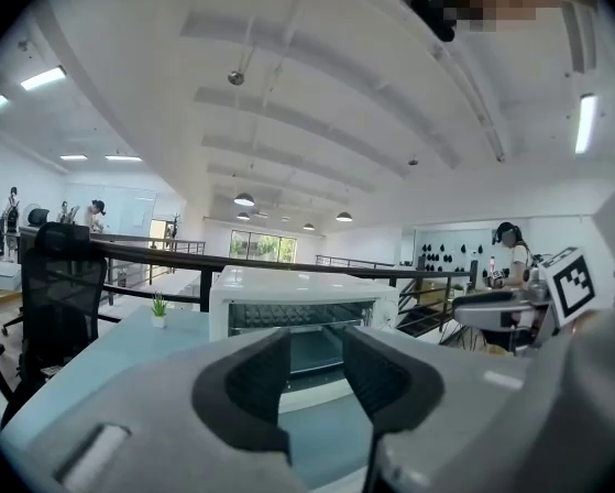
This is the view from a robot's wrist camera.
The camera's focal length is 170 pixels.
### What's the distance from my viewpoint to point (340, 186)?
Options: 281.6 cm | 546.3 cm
546.3 cm

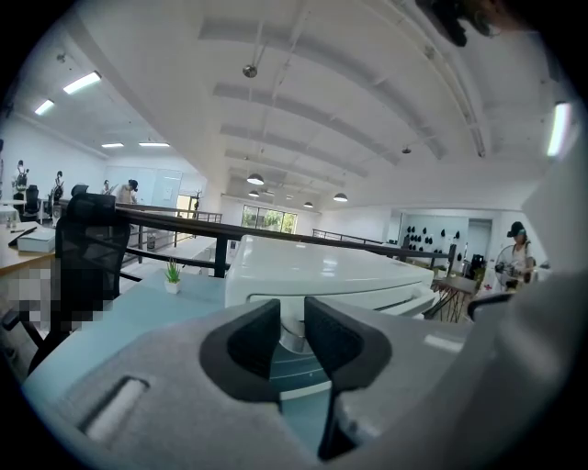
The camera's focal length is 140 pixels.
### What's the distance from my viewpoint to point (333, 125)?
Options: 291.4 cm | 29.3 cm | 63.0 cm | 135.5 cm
291.4 cm

